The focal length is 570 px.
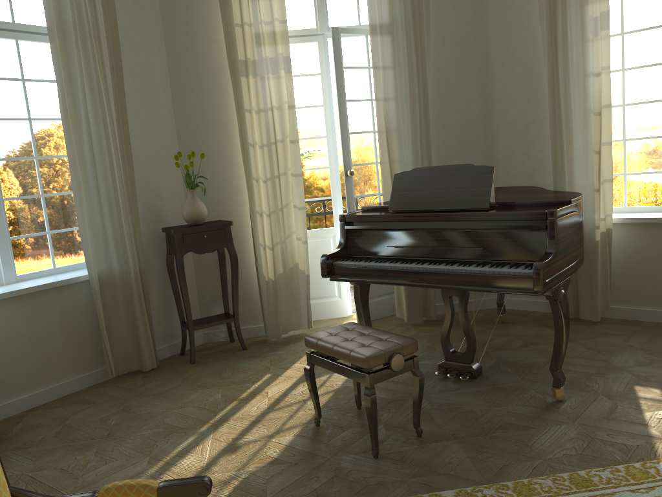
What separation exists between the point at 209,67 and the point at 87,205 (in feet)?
5.29

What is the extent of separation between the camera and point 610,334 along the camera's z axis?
449 centimetres

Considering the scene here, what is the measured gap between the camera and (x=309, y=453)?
10.1ft

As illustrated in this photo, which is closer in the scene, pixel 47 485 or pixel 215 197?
pixel 47 485

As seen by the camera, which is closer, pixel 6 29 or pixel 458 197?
pixel 458 197

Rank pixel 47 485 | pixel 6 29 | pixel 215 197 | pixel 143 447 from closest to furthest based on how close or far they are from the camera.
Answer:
pixel 47 485 → pixel 143 447 → pixel 6 29 → pixel 215 197

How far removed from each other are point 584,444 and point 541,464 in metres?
0.31

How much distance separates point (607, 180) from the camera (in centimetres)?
457

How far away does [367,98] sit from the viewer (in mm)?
5289

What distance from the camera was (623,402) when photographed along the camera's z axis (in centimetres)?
331

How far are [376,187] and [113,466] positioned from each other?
130 inches

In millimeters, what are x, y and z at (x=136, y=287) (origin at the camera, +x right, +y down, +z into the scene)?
(-1532, 309, 4522)

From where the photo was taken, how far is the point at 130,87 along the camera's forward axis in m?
4.66

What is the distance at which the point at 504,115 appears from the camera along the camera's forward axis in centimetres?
517

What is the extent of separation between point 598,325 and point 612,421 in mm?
1785

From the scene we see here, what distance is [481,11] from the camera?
5.14 meters

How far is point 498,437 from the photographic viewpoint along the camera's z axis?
3057 mm

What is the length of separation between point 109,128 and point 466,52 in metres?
3.14

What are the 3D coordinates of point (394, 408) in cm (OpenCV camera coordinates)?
(39, 98, 353)

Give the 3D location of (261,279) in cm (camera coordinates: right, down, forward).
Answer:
(-62, 27, 512)

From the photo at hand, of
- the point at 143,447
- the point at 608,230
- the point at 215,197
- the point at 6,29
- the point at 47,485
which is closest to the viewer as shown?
the point at 47,485

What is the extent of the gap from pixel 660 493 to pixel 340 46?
4.07 m
